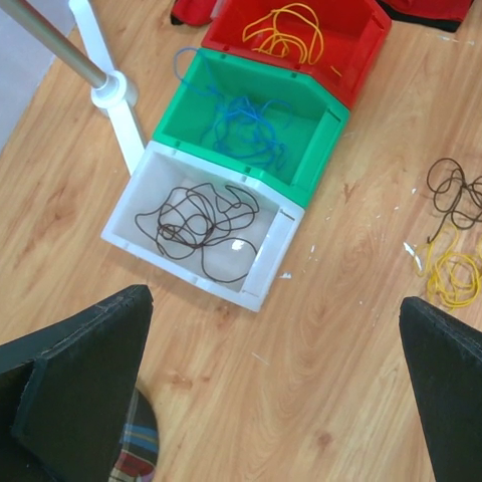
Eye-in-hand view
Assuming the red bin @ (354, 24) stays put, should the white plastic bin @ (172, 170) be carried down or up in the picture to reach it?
up
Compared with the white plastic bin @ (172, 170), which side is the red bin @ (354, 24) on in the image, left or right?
right
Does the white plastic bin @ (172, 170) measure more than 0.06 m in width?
yep
